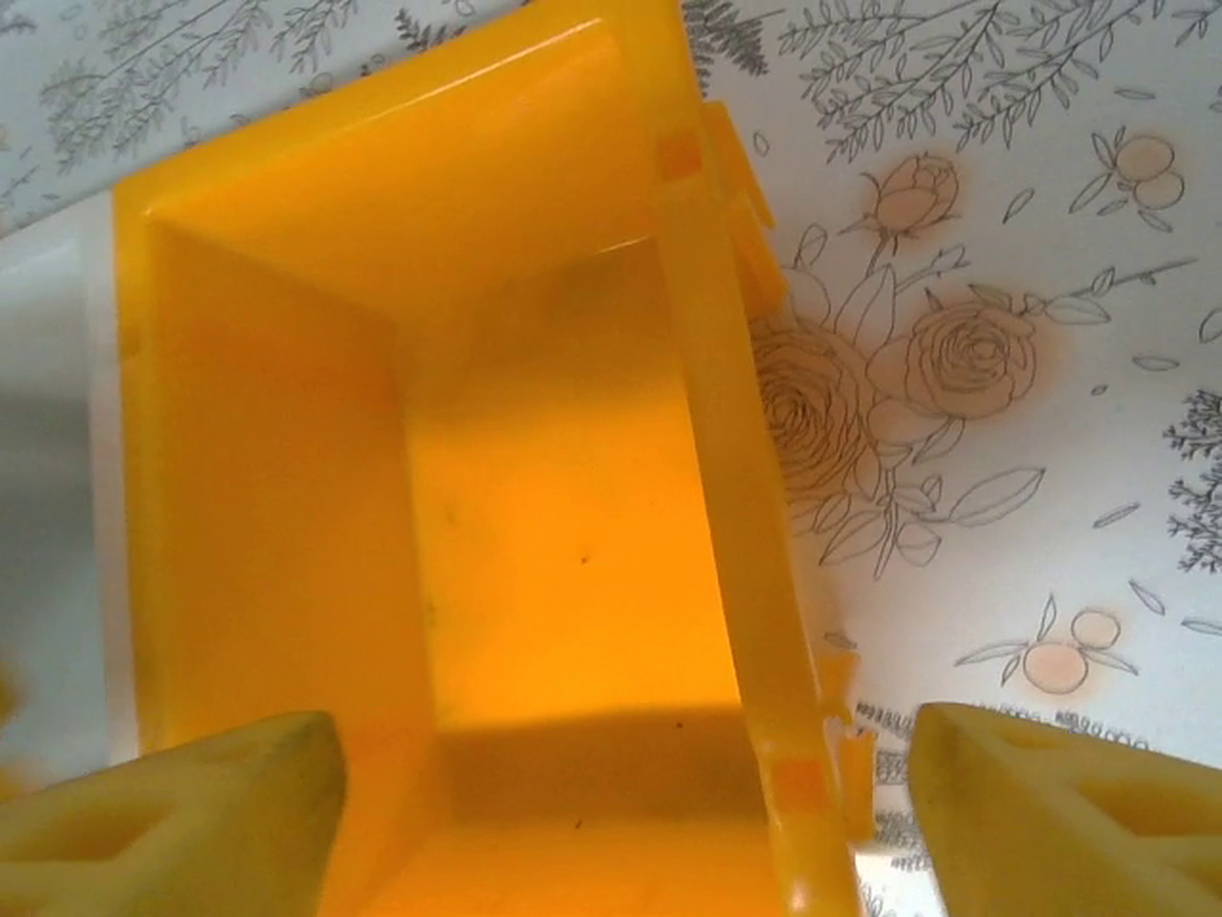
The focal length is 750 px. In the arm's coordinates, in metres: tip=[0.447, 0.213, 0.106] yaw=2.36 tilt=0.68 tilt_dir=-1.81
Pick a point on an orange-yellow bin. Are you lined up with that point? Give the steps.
Orange-yellow bin: at (455, 507)
Spot straight below the gripper: (765, 653)
Gap right in the picture ≈ -0.083 m
Gap up in the picture ≈ 0.036 m
Picture right, in the arm's axes = (cos(yaw), sin(yaw)) = (cos(2.36), sin(2.36)) = (-0.710, 0.704)
Picture up, in the arm's axes = (-sin(yaw), cos(yaw)) = (-0.704, -0.710)
Move = gap right × picture right + gap up × picture up = -0.083 × (-0.710, 0.704) + 0.036 × (-0.704, -0.710) = (0.034, -0.084) m
Target = tip + move = (0.447, 0.213) + (0.034, -0.084) = (0.481, 0.129) m
Distance to move = √(0.034² + (-0.084)²) = 0.091 m
Lined up (within 0.02 m)? 0.091 ≥ 0.02, so no
